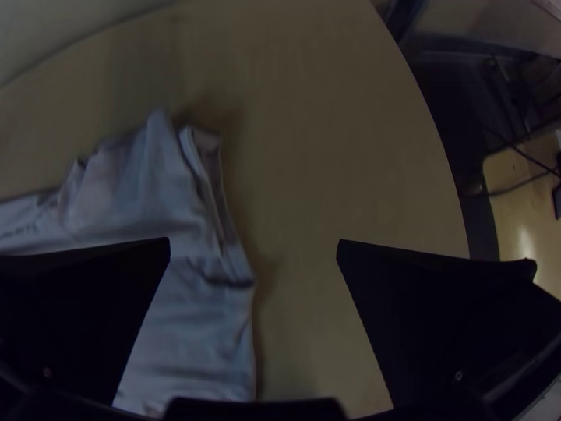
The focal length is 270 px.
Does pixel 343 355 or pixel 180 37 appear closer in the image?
pixel 343 355

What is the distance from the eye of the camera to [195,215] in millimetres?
239

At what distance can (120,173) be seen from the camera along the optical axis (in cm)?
25.4

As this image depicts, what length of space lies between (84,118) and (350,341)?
435 mm

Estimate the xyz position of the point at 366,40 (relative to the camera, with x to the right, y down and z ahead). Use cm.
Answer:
(13.0, -23.6, 31.3)

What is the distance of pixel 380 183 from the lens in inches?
11.54

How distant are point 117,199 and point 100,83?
0.18 m

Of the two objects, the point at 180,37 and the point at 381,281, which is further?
the point at 180,37

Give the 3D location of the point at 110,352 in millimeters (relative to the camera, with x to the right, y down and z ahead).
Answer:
(-49, 45, 60)

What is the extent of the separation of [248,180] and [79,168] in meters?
0.20

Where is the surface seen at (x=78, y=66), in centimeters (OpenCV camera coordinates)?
(-31.0, -21.5, 28.0)

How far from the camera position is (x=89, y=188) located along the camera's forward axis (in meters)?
0.24

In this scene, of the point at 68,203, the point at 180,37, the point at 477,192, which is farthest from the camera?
the point at 477,192

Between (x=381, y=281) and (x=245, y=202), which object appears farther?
(x=245, y=202)

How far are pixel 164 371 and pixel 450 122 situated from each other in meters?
1.71

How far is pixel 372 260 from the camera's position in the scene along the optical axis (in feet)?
0.28

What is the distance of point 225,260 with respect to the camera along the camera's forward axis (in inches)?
10.46

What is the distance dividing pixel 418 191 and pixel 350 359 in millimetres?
214

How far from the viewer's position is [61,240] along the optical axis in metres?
0.25

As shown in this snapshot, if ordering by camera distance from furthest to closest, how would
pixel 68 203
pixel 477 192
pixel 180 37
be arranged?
1. pixel 477 192
2. pixel 180 37
3. pixel 68 203

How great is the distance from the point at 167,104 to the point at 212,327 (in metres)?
0.26

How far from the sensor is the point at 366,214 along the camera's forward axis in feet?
0.95

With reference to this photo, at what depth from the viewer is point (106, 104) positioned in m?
0.28
